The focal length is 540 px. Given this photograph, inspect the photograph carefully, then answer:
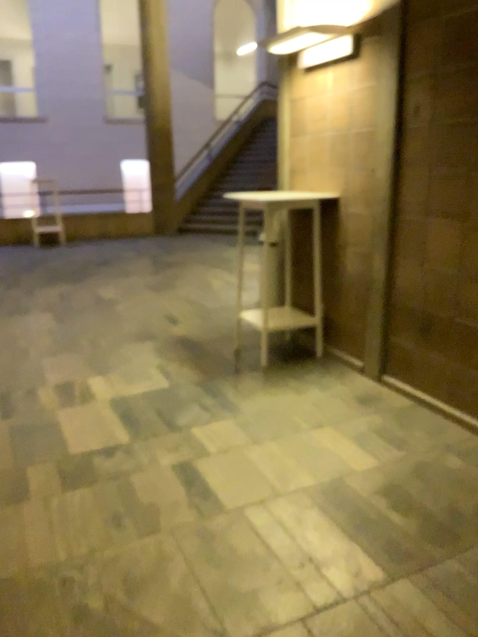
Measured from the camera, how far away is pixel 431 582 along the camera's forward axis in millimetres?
1832

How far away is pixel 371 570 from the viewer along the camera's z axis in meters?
1.89

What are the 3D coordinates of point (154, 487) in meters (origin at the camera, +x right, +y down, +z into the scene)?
(-0.37, 0.78, 2.38)

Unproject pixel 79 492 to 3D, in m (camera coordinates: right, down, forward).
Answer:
(-0.69, 0.78, 2.34)

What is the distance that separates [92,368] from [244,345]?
1147 millimetres

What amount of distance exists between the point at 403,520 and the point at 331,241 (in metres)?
2.25

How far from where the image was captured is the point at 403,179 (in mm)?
3156

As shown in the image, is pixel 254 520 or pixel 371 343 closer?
pixel 254 520

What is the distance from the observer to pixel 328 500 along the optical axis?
228cm

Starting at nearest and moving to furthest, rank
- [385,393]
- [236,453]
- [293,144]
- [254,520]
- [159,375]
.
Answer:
[254,520]
[236,453]
[385,393]
[159,375]
[293,144]

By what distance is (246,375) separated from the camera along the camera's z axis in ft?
11.9

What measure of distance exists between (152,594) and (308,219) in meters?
2.95

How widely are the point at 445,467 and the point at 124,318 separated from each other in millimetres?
3190

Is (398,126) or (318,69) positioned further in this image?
(318,69)

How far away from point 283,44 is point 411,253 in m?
1.58

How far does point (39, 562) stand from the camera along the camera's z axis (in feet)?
6.37

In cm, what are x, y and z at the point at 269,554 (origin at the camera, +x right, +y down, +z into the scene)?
(11, 88, 196)

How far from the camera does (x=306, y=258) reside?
419 centimetres

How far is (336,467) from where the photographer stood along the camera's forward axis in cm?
252

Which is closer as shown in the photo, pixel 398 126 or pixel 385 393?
pixel 398 126

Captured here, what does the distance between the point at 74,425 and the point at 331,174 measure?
7.80 feet

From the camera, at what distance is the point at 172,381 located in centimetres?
355

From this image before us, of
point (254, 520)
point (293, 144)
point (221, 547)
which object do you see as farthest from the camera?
point (293, 144)
